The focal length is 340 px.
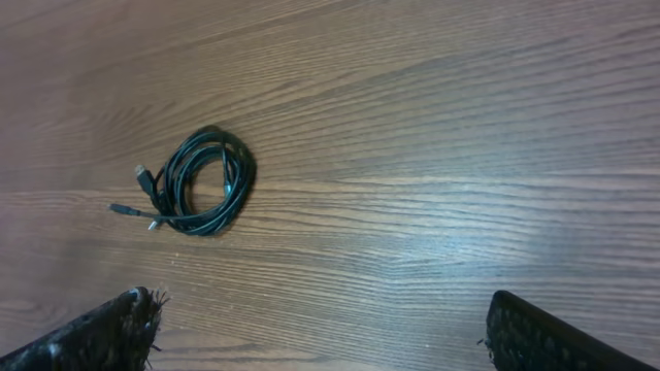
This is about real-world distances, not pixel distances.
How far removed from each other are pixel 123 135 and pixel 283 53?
27.1 cm

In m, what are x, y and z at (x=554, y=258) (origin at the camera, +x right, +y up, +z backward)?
(0.171, -0.056, -0.250)

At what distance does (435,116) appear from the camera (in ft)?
1.020

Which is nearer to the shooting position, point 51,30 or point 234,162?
point 234,162

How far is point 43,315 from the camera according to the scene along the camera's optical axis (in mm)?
455

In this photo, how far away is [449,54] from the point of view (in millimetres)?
322

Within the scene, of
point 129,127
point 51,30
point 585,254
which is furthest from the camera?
point 51,30

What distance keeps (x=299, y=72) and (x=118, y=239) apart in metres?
0.318

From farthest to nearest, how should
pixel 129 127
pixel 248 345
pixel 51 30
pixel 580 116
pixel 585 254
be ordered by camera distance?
pixel 51 30
pixel 129 127
pixel 248 345
pixel 580 116
pixel 585 254

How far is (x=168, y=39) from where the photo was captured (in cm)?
49.8

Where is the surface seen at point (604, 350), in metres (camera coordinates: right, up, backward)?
(0.051, -0.031, -0.061)

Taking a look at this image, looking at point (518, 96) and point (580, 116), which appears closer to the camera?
point (580, 116)

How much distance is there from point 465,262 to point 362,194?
0.353 ft

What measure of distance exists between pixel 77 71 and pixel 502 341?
0.724 m

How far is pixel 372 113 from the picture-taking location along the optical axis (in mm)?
337

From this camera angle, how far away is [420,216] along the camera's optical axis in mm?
295

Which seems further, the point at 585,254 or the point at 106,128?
the point at 106,128

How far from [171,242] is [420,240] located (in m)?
0.288

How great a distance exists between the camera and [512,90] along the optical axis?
0.291 metres

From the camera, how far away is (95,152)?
50.0 cm

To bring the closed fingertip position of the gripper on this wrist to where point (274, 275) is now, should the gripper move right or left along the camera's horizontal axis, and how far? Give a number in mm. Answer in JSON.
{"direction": "left", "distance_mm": 52}

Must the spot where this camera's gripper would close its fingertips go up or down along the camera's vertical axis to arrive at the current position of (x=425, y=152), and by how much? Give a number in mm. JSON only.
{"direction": "up", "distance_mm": 64}

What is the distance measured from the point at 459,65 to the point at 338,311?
0.255 metres

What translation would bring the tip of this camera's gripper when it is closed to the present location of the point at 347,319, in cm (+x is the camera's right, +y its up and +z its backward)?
(1.8, -8.7, -20.3)

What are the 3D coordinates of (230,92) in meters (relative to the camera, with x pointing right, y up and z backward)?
(-0.121, 0.115, -0.421)

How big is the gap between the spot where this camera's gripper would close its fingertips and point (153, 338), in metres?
0.051

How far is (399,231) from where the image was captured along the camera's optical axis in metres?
0.299
